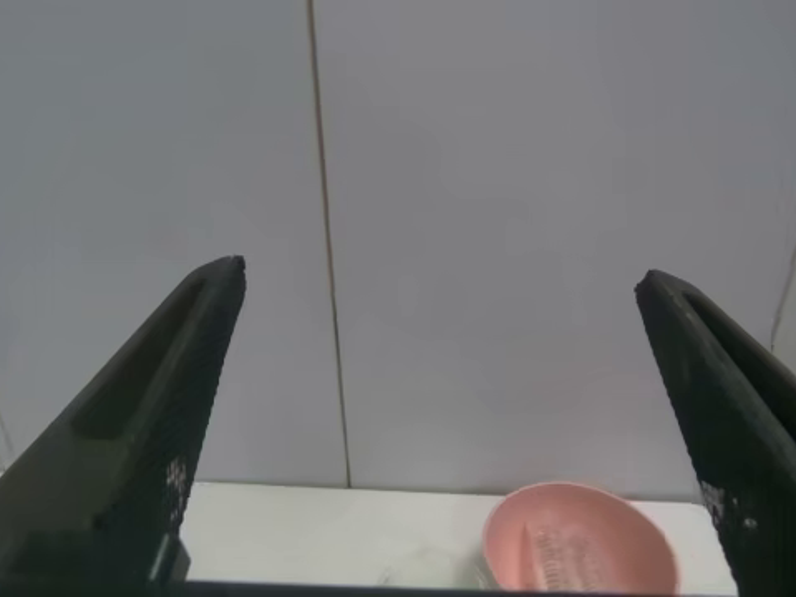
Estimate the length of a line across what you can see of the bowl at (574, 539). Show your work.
True span ≈ 14.9 cm
Opposite edges: (483, 535), (665, 540)
Span in pixels = √((665 − 483)² + (540 − 535)²) = 182 px
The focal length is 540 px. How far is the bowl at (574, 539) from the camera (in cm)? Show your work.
Depth = focal length × true span ÷ span in pixels = 540 × 14.9 ÷ 182 = 44.2 cm
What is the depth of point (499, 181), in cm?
44.7
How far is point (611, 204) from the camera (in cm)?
44.7
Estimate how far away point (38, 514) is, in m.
0.064
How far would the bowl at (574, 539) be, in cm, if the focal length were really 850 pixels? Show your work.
Depth = focal length × true span ÷ span in pixels = 850 × 14.9 ÷ 182 = 69.6 cm
